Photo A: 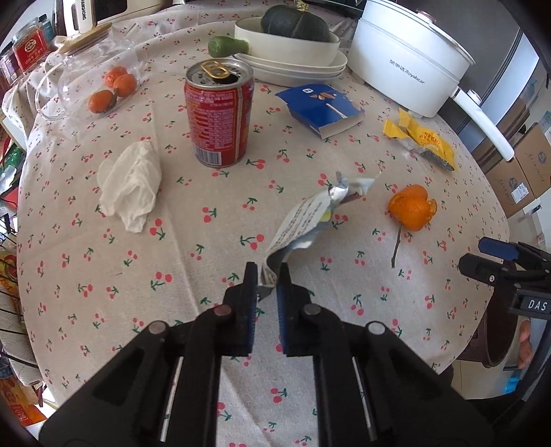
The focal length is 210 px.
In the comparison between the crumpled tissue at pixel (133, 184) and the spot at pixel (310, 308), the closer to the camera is the spot at pixel (310, 308).
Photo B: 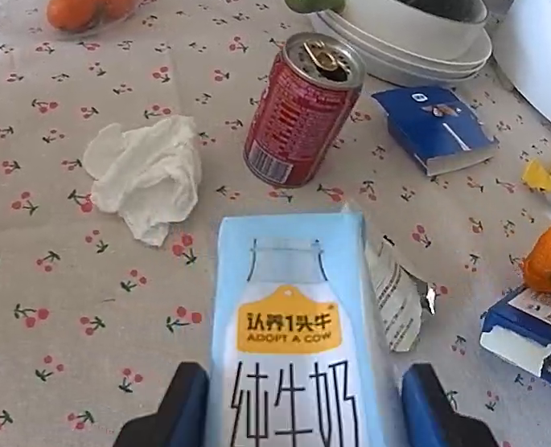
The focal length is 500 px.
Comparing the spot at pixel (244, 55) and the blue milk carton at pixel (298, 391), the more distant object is the spot at pixel (244, 55).
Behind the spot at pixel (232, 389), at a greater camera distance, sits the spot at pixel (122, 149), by 19 centimeters.
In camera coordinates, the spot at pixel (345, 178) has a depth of 33 centimeters.
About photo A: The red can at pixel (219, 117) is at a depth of 13 centimeters.
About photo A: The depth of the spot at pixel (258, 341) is 13 centimeters.
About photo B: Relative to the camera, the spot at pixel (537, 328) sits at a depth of 24 centimeters.
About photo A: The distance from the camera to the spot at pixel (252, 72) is 12 centimeters.
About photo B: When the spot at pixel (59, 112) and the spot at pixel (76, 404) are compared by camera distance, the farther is the spot at pixel (59, 112).
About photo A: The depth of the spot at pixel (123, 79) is 21 centimeters.
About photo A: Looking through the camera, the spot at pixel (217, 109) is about 13 centimeters away.
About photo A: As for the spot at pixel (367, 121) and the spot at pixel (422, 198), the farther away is the spot at pixel (367, 121).
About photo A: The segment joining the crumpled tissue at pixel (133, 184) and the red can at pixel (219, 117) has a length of 8 centimeters.
